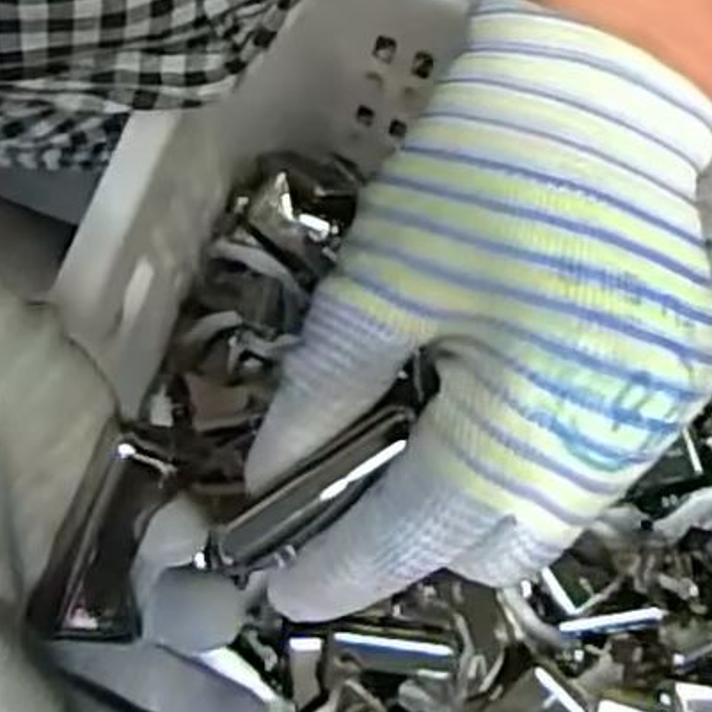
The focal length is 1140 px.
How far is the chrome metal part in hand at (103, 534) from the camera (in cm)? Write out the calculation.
Endpoints: (153, 433), (71, 639)
Physical size: about 5.6 cm
Apparent size = sqrt((153 - 71)^2 + (639 - 433)^2) = 222 px
Distance from the camera = focal length * physical size / apparent size = 1140 * 5.6 / 222 = 28.8 cm
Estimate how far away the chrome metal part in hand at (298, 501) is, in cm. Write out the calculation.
Endpoints: (215, 570), (415, 419)
Physical size: about 5.9 cm
Apparent size = sqrt((415 - 215)^2 + (570 - 419)^2) = 251 px
Distance from the camera = focal length * physical size / apparent size = 1140 * 5.9 / 251 = 26.8 cm
